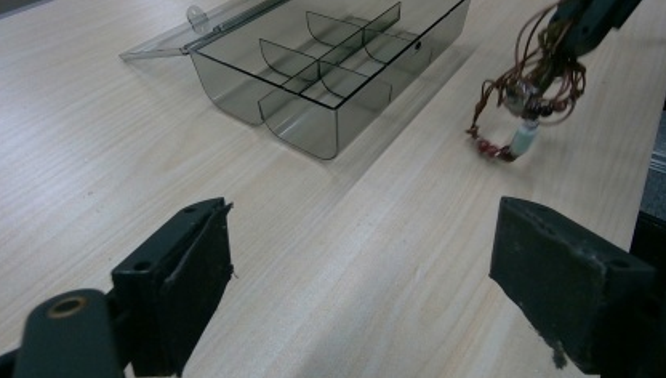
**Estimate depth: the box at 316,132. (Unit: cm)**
20.5 centimetres

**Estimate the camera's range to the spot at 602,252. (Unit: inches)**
2.6 inches

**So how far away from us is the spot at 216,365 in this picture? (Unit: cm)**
14.4 centimetres

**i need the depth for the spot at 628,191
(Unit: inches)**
7.6 inches

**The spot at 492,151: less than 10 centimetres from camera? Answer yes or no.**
no

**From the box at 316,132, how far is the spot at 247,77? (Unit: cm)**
5.3 centimetres

